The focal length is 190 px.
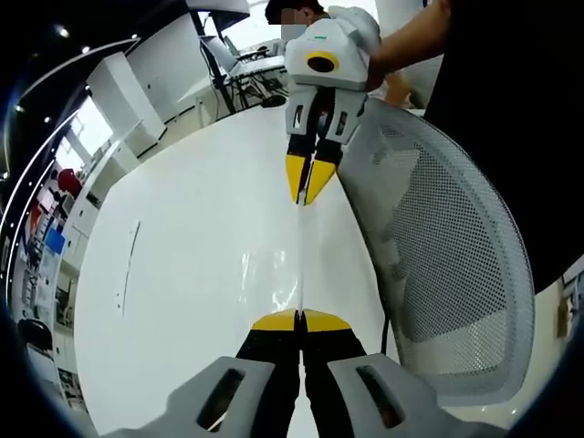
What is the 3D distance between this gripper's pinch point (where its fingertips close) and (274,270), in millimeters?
178

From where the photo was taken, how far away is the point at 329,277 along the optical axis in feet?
0.889

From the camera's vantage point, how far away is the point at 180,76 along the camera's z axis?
281.4cm

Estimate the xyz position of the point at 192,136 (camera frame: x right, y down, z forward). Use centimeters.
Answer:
(-44.8, -36.1, 68.8)

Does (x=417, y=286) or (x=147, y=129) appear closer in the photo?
(x=417, y=286)

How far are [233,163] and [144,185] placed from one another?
456 mm

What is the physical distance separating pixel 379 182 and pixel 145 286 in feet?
1.769

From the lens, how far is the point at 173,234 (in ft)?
1.292

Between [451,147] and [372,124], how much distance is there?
144 millimetres

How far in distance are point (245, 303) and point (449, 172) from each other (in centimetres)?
34.2

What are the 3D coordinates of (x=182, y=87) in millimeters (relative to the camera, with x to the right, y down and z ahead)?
(-2640, -3080, 3081)

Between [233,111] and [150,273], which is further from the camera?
[233,111]

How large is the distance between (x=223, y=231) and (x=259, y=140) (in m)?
0.290

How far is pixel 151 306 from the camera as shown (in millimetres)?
300

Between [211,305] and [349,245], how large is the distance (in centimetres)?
25.0

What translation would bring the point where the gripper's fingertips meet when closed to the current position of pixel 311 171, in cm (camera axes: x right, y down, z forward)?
(1.7, -10.0, 6.8)

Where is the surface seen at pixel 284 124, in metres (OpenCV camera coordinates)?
(-0.038, -0.289, 0.533)

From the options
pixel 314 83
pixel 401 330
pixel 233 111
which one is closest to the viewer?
pixel 314 83

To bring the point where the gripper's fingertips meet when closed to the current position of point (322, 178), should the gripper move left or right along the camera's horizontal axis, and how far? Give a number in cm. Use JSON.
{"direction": "right", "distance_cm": 2.8}

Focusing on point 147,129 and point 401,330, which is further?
point 147,129

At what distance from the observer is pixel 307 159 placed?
0.190 m

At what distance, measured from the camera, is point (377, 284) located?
9.78 inches

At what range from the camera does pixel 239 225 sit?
35.9 cm

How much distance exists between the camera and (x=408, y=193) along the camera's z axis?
9.69 inches

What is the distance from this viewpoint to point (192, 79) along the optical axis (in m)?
3.036

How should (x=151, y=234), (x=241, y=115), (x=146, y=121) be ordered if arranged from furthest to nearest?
(x=146, y=121)
(x=241, y=115)
(x=151, y=234)

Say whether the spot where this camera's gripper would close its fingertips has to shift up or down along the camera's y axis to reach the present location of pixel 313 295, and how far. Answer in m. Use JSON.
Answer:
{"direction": "down", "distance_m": 0.057}
